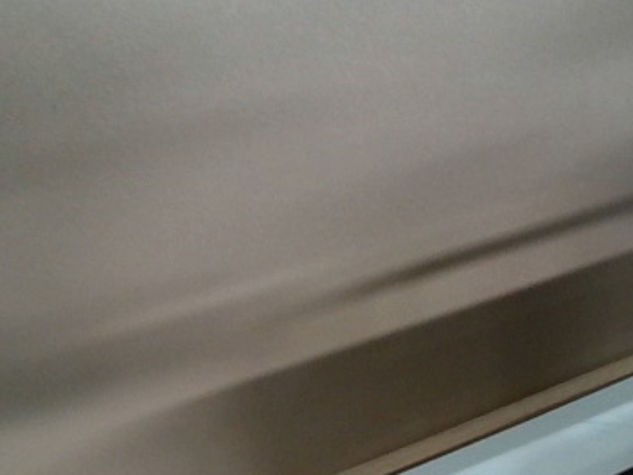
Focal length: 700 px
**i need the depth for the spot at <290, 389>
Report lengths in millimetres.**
308

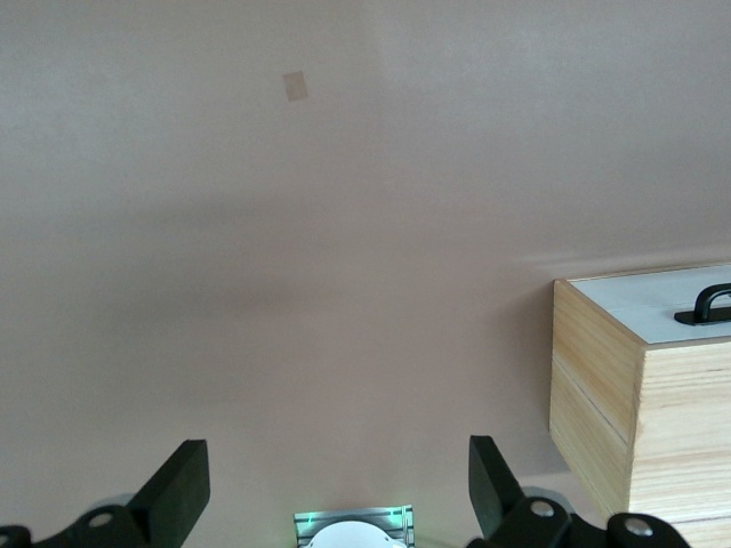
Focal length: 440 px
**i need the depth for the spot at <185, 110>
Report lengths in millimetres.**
515

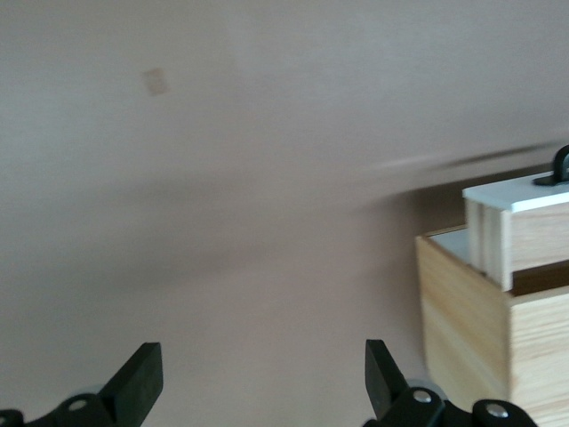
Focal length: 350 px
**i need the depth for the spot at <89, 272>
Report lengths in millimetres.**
483

